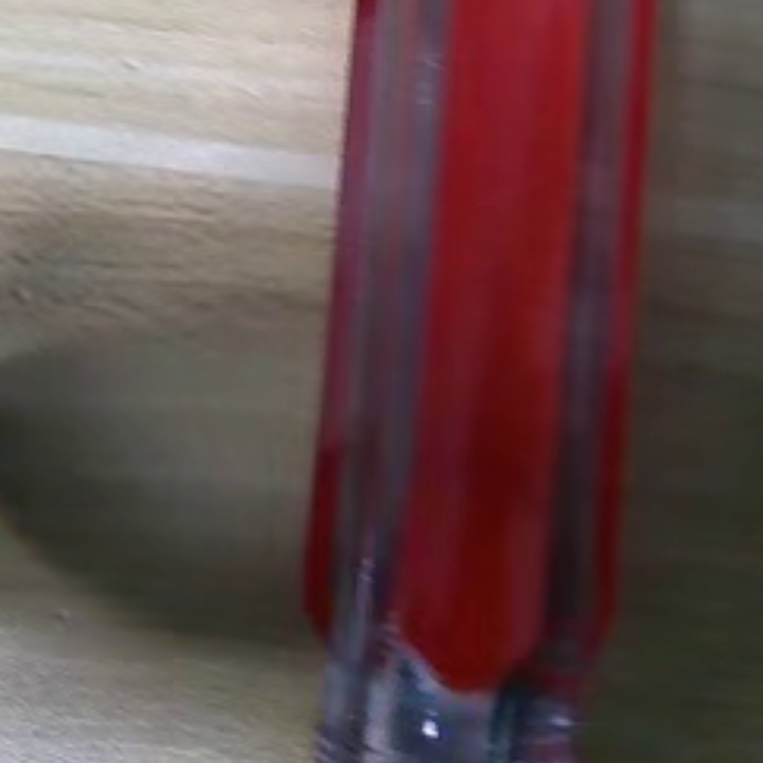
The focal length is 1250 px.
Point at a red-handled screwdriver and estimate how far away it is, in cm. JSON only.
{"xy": [480, 401], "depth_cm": 8.5}
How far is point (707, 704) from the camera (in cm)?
9.4
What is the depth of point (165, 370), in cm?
10.4
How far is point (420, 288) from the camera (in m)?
0.086
